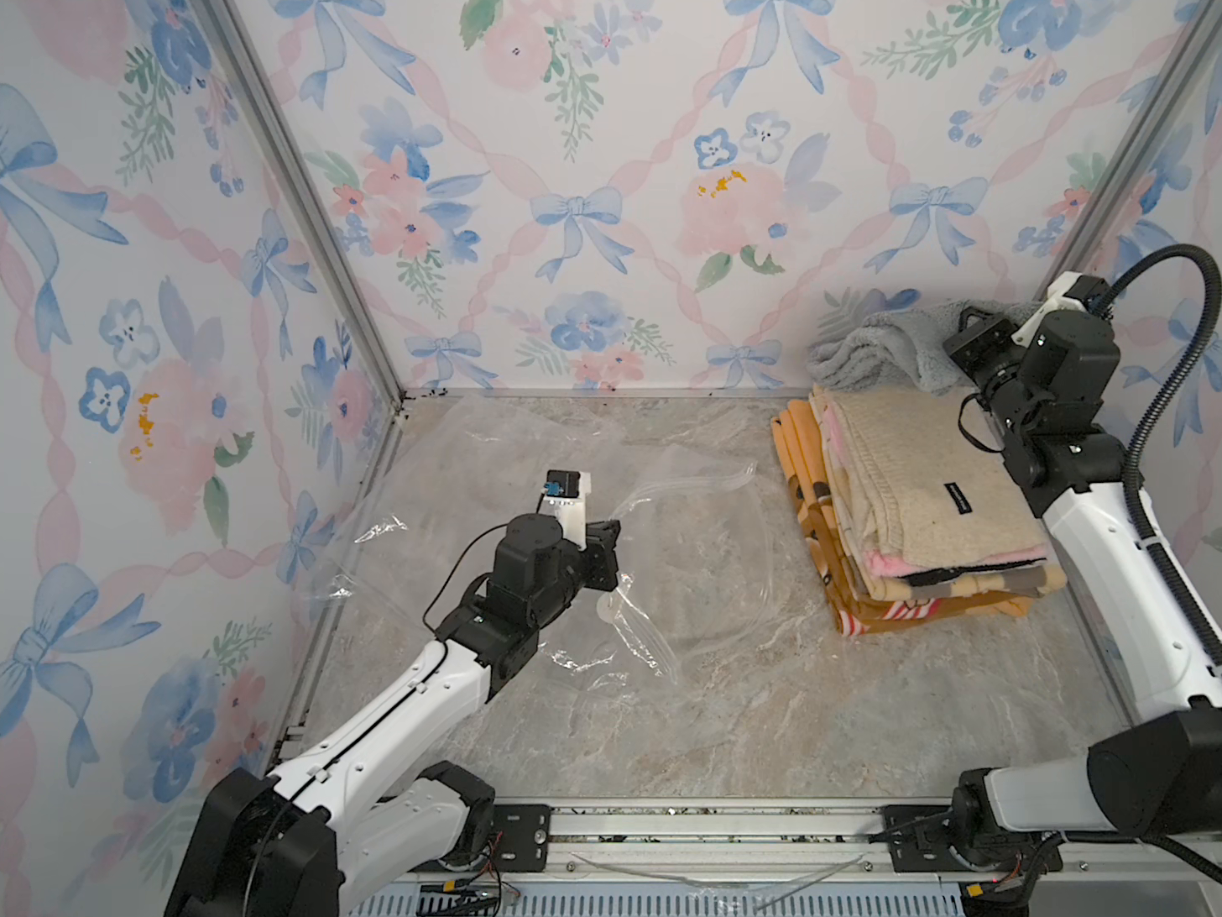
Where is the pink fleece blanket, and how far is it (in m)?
(855, 520), 0.876 m
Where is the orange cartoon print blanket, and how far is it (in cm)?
(820, 527), 100.4 cm
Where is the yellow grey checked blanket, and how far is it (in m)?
(1004, 585), 0.875 m
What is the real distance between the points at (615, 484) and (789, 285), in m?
0.463
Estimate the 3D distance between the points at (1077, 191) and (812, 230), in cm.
39.6
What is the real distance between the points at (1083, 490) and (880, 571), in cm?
36.9
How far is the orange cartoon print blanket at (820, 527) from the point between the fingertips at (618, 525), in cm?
36.2
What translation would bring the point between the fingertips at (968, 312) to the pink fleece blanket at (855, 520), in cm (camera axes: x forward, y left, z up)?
13.6, 9.1, -25.8
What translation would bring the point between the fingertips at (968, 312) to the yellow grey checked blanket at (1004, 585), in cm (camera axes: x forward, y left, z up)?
13.6, -11.6, -35.0
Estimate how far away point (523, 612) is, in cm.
62.1
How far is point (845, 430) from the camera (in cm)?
94.9
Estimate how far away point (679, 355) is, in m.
1.213
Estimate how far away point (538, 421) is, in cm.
119.3
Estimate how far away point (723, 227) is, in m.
1.009
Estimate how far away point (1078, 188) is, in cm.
95.6
